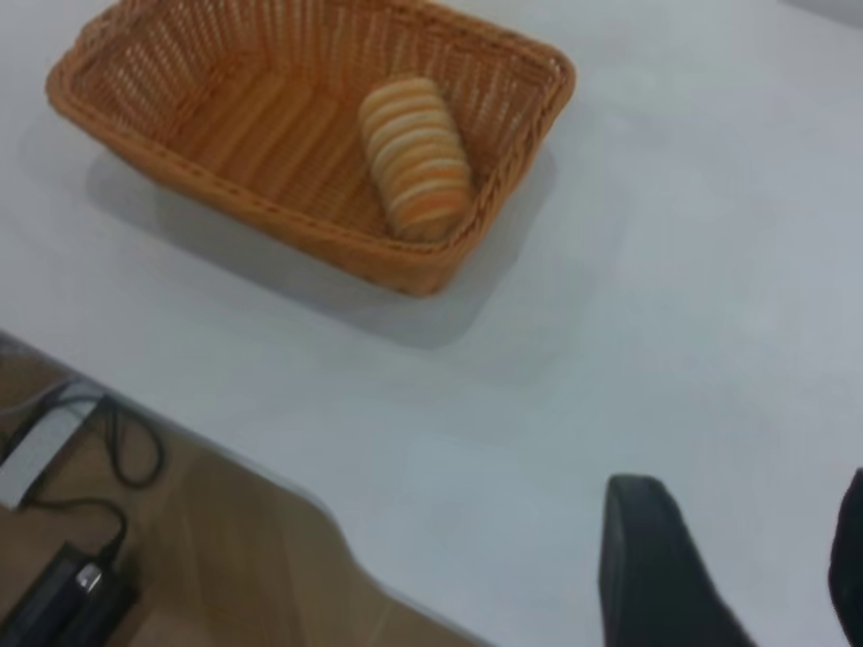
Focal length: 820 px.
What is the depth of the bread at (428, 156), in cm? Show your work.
True size ≈ 6.3 cm
Endpoints: (371, 177), (461, 144)
Apparent size = √((461 − 371)² + (177 − 144)²) = 96 px
Distance from the camera = focal length × true size ÷ apparent size = 820 × 6.3 ÷ 96 = 53.8 cm
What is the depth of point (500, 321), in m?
0.54
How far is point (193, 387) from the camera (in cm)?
50.9
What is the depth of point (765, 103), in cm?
64.2
